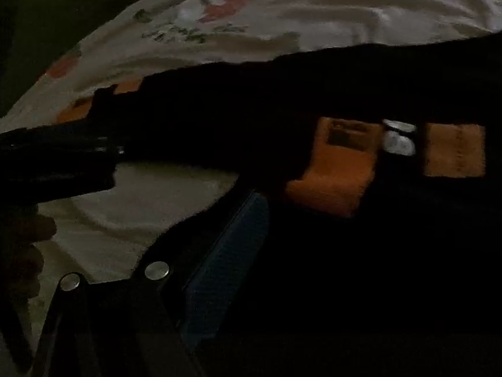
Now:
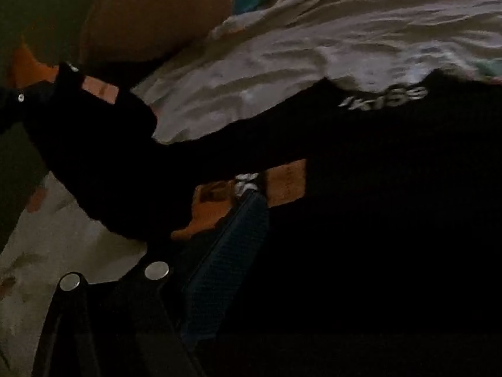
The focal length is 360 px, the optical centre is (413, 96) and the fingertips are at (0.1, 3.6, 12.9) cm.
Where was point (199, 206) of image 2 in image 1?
[326, 149]
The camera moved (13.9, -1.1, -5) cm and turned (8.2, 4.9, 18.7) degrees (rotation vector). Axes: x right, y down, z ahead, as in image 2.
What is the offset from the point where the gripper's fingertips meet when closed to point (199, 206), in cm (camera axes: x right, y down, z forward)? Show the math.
Match in image 1: (326, 149)
Lens distortion: too large to triangulate
Estimated depth: about 28.1 cm
Right of the camera: about -19.9 cm
Down from the camera: about 10.3 cm
From the fingertips = (right, down, depth) - fingertips = (-19.9, 10.3, 28.1) - (0.1, 3.6, 12.9) = (-20.0, 6.7, 15.2) cm
If I closed now, would that point be between the fingertips? no
